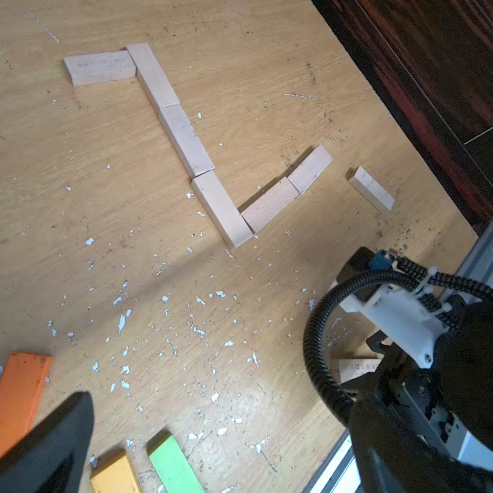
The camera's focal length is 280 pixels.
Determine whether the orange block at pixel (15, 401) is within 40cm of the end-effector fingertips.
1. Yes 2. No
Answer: 1.
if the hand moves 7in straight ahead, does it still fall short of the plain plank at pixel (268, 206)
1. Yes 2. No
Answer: 1.
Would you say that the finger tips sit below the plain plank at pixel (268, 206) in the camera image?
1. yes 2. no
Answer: 1.
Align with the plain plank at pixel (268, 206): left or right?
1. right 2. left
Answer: 1.
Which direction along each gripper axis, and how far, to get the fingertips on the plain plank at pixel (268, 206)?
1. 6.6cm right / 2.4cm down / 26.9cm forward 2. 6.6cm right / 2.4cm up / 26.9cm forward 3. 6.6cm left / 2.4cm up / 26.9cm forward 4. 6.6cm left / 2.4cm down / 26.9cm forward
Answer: 1.
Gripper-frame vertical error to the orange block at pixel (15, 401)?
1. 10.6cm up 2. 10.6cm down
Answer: 2.
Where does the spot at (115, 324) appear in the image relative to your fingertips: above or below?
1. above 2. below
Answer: 1.
